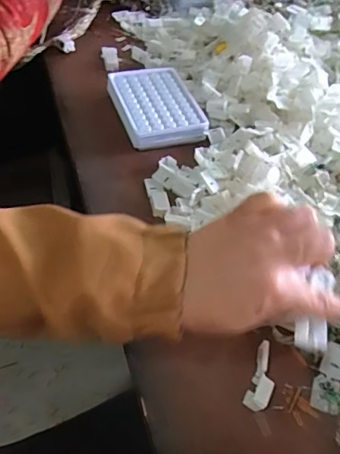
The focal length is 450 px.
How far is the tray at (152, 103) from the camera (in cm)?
58.4
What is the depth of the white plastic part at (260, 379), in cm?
36.9
